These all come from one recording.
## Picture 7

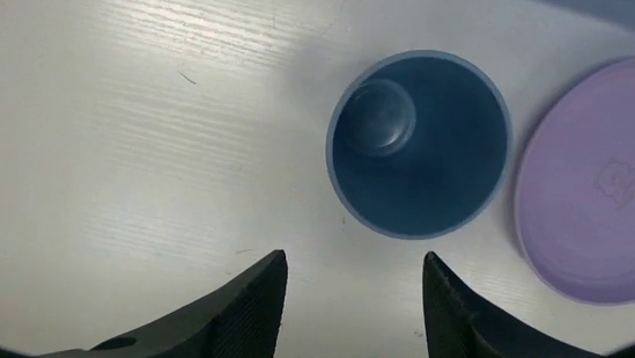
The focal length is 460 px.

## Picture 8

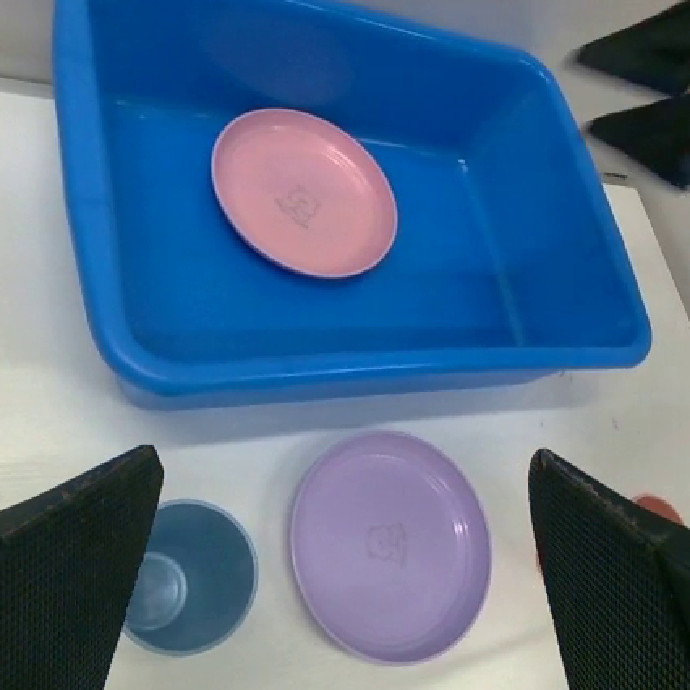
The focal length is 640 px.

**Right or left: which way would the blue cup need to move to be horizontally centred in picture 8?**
right

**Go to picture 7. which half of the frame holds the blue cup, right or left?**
right

